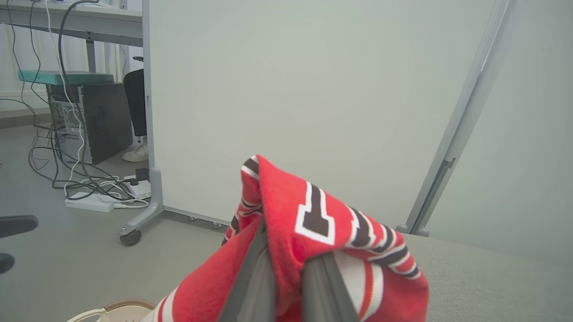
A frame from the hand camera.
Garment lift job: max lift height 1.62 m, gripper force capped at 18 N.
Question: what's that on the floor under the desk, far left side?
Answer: It's a dark boxy unit that looks like a computer tower, with cables around it.

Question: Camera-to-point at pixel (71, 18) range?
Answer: Approximately 785 mm.

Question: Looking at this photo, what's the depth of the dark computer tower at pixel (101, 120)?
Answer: Approximately 1333 mm.

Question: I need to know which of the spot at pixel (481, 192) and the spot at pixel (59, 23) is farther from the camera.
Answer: The spot at pixel (59, 23).

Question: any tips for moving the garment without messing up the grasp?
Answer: Keep a firm grip on the bunched fabric and lift slowly so the loose folds don't slip or snag.

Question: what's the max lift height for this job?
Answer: 1.62 m

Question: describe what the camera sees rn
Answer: A gripper is at a red garment with white and black stripes, with a white panel on wheels behind it and a desk with tangled cables off to the left.

